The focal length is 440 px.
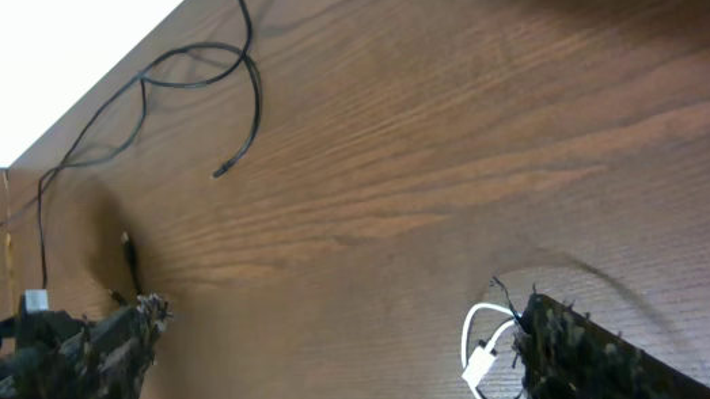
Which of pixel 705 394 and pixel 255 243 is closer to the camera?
pixel 705 394

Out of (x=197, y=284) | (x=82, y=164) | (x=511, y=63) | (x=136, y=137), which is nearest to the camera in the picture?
(x=511, y=63)

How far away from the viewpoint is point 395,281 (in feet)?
1.171

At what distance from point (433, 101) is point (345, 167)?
3.71 inches

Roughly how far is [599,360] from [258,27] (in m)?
0.449

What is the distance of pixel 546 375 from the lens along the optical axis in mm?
92

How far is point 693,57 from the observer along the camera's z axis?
0.850 ft

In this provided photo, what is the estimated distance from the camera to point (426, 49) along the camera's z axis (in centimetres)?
34.6

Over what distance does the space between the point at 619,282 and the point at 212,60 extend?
0.438m

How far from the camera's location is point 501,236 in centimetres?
31.4

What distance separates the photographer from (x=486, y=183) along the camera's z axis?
0.321 meters

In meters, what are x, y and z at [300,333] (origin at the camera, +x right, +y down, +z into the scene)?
(-0.051, 0.123, 0.409)

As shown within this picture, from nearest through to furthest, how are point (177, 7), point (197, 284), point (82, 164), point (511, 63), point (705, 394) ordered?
point (705, 394) < point (511, 63) < point (197, 284) < point (177, 7) < point (82, 164)

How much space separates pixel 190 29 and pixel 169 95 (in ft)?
0.282

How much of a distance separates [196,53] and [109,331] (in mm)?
490

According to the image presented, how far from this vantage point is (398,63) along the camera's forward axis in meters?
0.360

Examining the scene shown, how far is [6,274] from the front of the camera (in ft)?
2.604

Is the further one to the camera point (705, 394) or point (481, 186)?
point (481, 186)

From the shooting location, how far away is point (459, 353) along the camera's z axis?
0.329 meters

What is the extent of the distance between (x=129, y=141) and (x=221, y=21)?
22.4 cm

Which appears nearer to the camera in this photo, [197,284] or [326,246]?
[326,246]

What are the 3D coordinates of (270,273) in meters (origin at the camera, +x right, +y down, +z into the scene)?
(-0.083, 0.072, 0.431)

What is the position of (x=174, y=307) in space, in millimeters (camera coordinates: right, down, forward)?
(-215, 128, 513)
